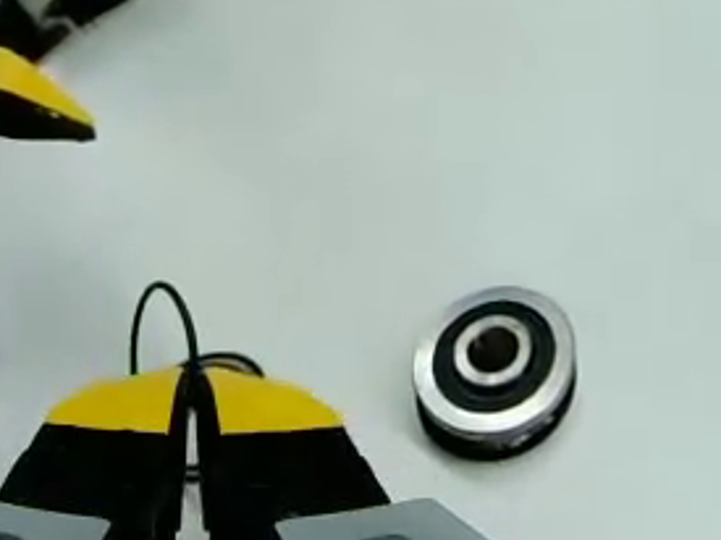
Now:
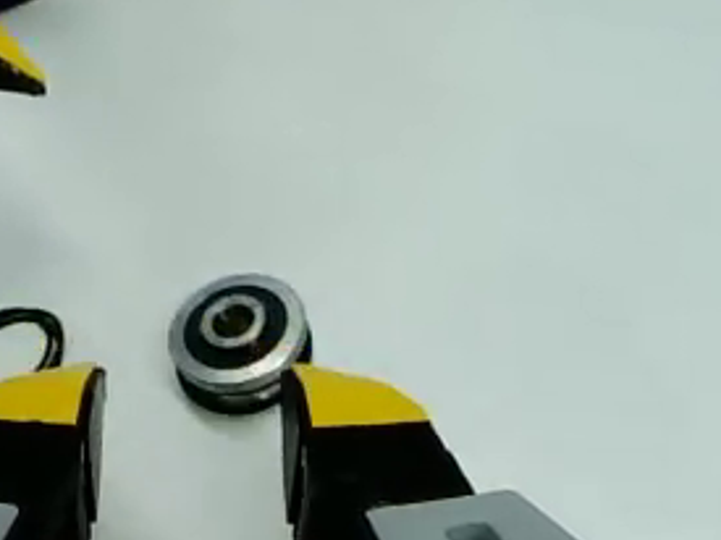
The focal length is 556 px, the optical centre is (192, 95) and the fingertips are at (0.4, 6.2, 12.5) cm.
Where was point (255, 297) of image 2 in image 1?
[514, 320]
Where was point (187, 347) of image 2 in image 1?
[435, 382]
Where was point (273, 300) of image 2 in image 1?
[537, 323]
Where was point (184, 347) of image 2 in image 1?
[432, 381]
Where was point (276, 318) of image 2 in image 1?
[543, 344]
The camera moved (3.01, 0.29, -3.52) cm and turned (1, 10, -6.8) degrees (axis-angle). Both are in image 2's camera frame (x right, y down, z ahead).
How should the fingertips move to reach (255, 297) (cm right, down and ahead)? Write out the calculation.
Match in image 1: (514, 320)
Lens distortion: too large to triangulate
Depth by eye ≈ 15.8 cm
Right of the camera ≈ 1.9 cm
Down from the camera ≈ 6.1 cm
From the fingertips = (right, down, depth) - fingertips = (1.9, 6.1, 15.8) - (0.4, 6.2, 12.5) = (1.5, -0.1, 3.3) cm
Between the fingers? no
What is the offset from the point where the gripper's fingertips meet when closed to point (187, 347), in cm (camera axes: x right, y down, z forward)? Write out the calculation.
Match in image 1: (435, 382)
Lens distortion: too large to triangulate
Depth by eye ≈ 15.1 cm
Right of the camera ≈ -0.2 cm
Down from the camera ≈ 7.4 cm
From the fingertips = (right, down, depth) - fingertips = (-0.2, 7.4, 15.1) - (0.4, 6.2, 12.5) = (-0.6, 1.2, 2.6) cm
Between the fingers? no
